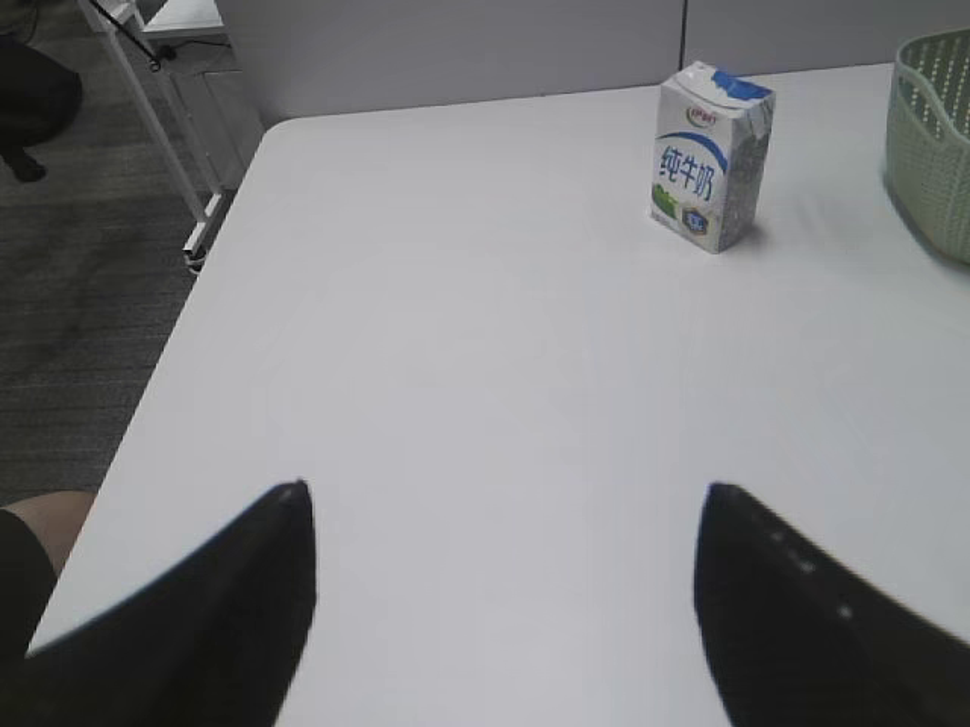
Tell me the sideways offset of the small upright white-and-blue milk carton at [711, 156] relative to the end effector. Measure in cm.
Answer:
13.0 to the right
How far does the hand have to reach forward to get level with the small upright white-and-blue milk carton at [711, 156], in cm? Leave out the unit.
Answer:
35.3
